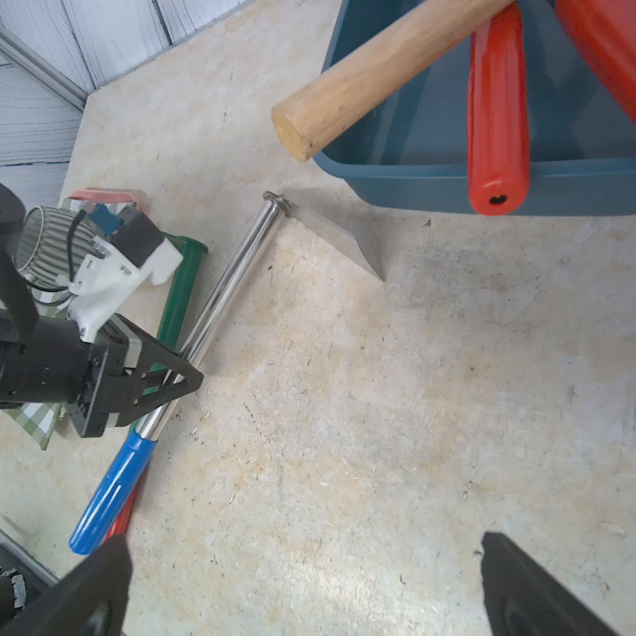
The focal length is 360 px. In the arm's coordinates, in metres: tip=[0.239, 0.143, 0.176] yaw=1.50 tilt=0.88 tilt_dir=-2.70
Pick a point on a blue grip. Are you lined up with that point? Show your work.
Blue grip: pixel (126, 469)
Going straight down, the gripper lands at: (441, 485)
Gap right in the picture ≈ -0.266 m
Gap up in the picture ≈ 0.000 m
Picture right, in the arm's axes = (cos(yaw), sin(yaw)) = (cos(1.50), sin(1.50)) = (0.071, 0.997)
Picture up, in the arm's axes = (-sin(yaw), cos(yaw)) = (-0.997, 0.071)
Move = gap right × picture right + gap up × picture up = -0.266 × (0.071, 0.997) + 0.000 × (-0.997, 0.071) = (-0.019, -0.265) m
Goal = tip + move = (0.239, 0.143) + (-0.019, -0.265) = (0.220, -0.122) m
Distance to move = √((-0.019)² + (-0.265)²) = 0.266 m
Lined up (within 0.02 m)? 0.266 ≥ 0.02, so no
